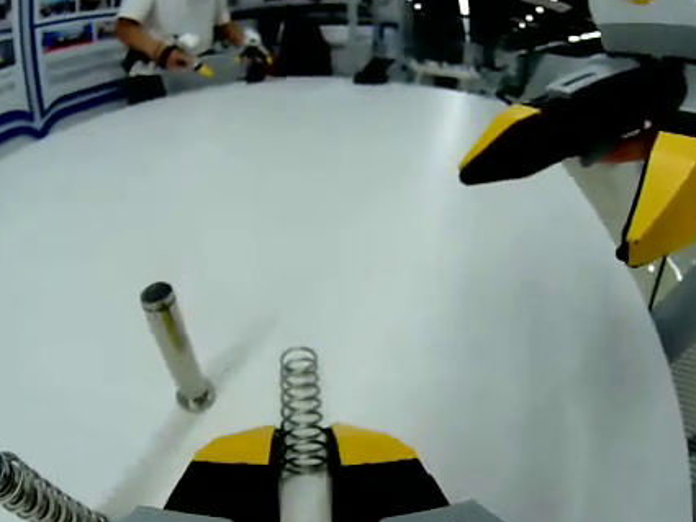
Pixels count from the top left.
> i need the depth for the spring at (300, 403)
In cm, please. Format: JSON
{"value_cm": 13.1}
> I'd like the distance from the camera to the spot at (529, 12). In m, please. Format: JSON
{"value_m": 4.108}
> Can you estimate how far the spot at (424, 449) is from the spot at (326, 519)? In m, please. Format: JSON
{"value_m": 0.046}
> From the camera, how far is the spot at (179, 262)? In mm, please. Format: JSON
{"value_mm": 204}
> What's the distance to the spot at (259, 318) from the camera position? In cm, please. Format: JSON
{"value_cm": 17.0}
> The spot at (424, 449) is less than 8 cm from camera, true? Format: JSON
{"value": false}
